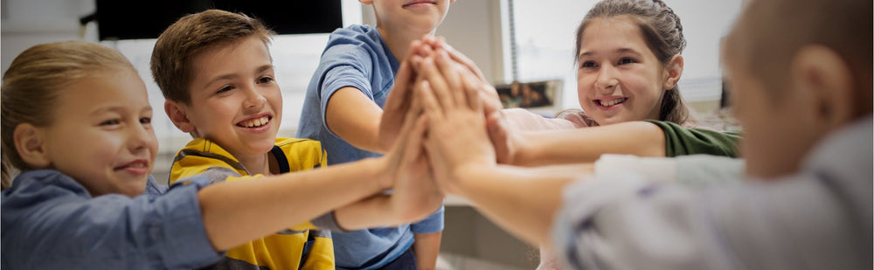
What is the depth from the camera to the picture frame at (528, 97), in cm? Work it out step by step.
Opposite edges: (495, 89), (563, 84)
Real span across the line of sight ~ 22.0 cm
Span in pixels = sqrt((563 - 495)**2 + (89 - 84)**2) = 68 px
Focal length ~ 610 px
Distance from the camera = focal length * real span / span in pixels = 610 * 22.0 / 68 = 197.4 cm
